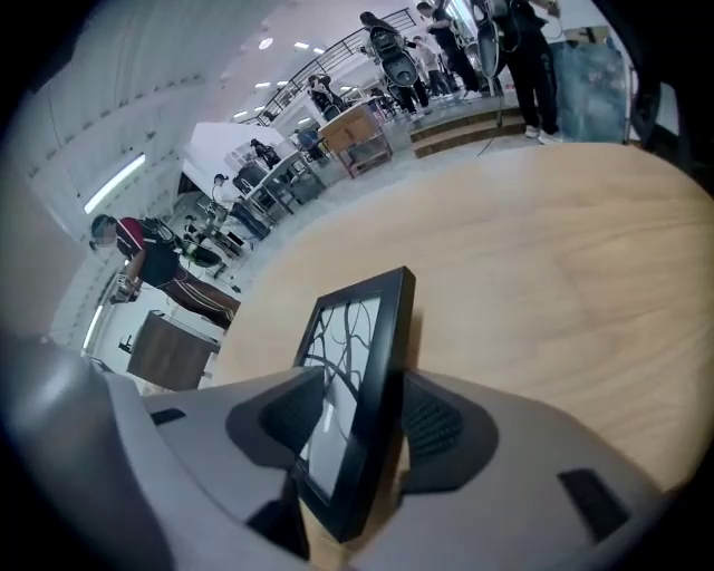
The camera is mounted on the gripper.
Is it the case that the surface at (239, 207) lies farther from the camera than the surface at (508, 292)?
yes

Find the depth of the surface at (304, 141). A rough figure will do. Spell it out.
two hundred sixty-three centimetres

What's the camera's distance to the surface at (213, 205)? A rough figure will do. Spell it out.
two hundred twenty-five centimetres

How far does the camera sit from the surface at (248, 158)? A rough figure will do. Spell it out.
three hundred thirty-four centimetres

